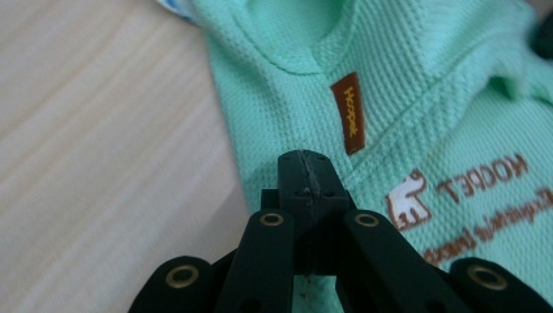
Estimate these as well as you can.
Along whichever side is longest, how long is the brown label? Give it in cm. A rough figure will do. Reply in plain English.

That's around 3 centimetres.

what is distance between the brown label located at <346, 89> and the cloth located at <450, 171>
Give it in cm. A rough figure will do. Reply in plain English.

The distance is about 6 centimetres.

